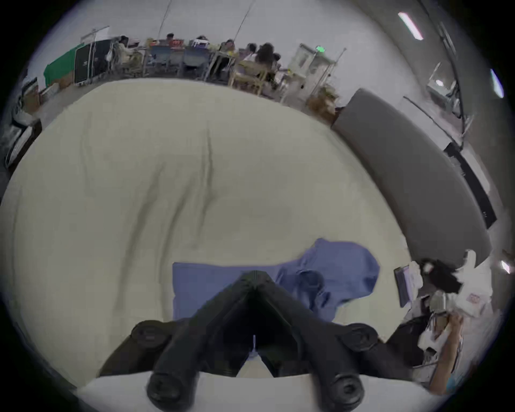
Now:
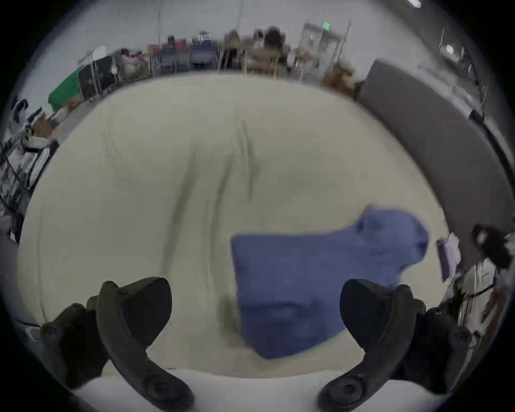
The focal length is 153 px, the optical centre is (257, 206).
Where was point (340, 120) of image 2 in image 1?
[311, 148]
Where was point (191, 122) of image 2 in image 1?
[164, 132]
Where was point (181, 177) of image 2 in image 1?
[143, 192]
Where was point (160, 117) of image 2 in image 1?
[136, 119]
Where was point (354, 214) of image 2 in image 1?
[303, 246]
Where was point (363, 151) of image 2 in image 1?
[327, 181]
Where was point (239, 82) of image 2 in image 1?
[223, 94]
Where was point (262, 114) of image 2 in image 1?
[234, 134]
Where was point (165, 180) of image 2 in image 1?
[128, 191]
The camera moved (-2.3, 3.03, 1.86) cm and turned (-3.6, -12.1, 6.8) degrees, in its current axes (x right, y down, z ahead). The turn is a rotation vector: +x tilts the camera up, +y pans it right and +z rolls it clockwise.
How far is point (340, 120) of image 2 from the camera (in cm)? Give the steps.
In image 1: (311, 148)
Lens distortion: too large to triangulate
Depth by eye ≈ 47.0 cm
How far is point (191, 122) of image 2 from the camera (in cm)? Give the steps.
In image 1: (164, 132)
Lens distortion: too large to triangulate
Depth by eye ≈ 33.4 cm
